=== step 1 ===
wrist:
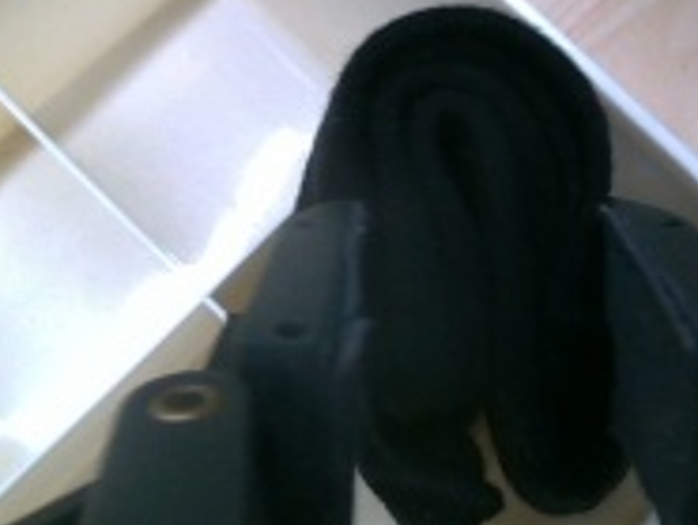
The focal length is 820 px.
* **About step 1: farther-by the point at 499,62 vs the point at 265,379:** 22 mm
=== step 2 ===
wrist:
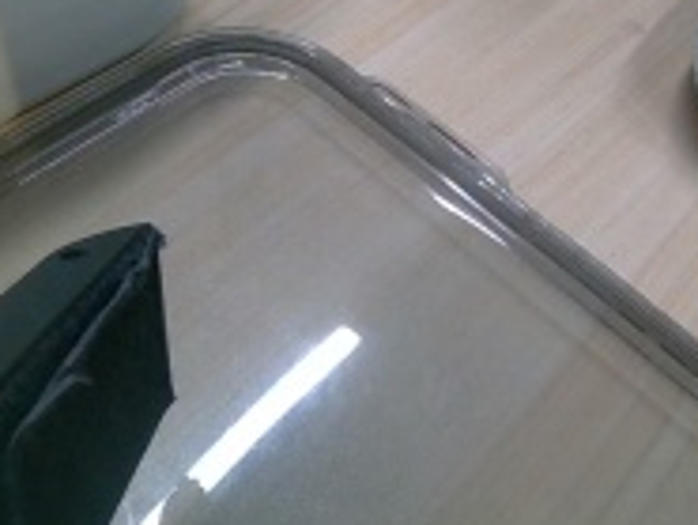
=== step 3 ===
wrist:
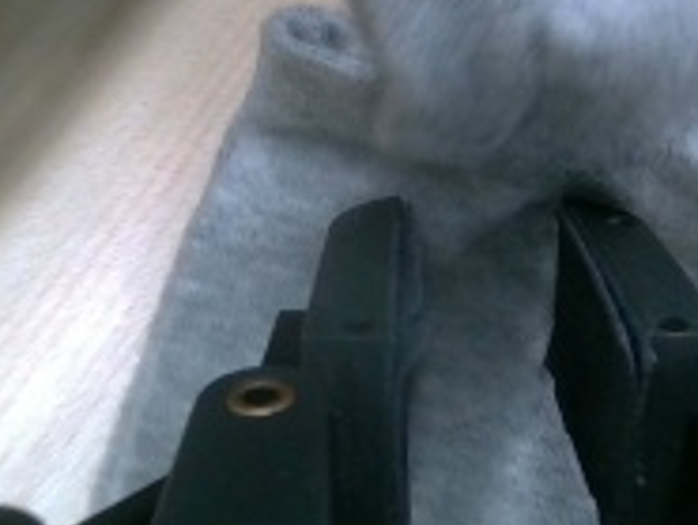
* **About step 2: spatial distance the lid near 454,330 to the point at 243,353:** 41 mm
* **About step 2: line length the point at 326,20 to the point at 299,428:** 105 mm
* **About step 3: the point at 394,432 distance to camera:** 69 mm
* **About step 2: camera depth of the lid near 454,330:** 161 mm
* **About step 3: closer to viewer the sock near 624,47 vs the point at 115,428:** the sock near 624,47
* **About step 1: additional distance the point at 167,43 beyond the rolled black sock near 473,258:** 91 mm
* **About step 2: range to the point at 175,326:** 154 mm
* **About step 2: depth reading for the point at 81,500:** 78 mm
